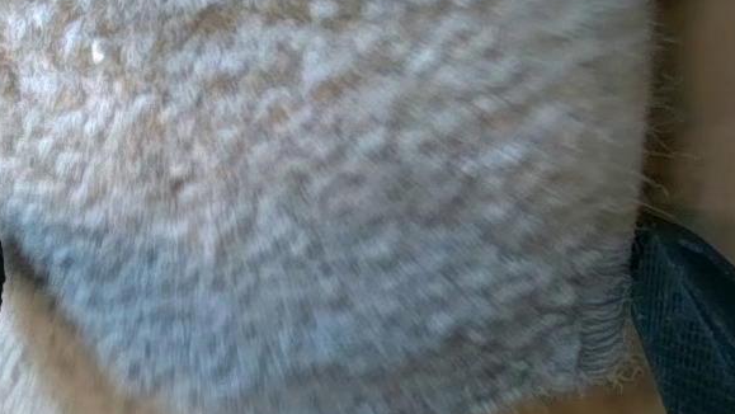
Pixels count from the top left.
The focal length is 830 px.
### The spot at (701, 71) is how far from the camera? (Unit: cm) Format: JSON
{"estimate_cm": 12.1}

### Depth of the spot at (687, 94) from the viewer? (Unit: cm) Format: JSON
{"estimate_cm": 12.3}

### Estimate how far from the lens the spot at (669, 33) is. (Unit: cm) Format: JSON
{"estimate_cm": 11.8}

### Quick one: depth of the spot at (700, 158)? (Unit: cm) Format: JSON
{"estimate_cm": 13.0}

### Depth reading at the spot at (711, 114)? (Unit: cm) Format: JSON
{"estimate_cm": 12.6}

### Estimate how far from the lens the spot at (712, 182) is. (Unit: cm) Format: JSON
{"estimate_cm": 13.4}

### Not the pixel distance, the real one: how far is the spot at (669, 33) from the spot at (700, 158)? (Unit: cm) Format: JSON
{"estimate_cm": 2.2}

